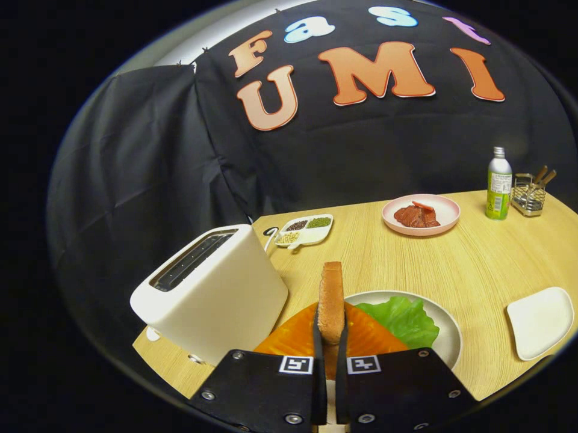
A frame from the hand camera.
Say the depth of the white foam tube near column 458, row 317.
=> I can't tell, because I don't see any white foam tube.
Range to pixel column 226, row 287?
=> The distance from the camera to pixel column 226, row 287 is 8.0 in.
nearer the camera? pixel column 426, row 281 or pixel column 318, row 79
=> Comparing pixel column 426, row 281 with pixel column 318, row 79, the nearer to the camera is pixel column 426, row 281.
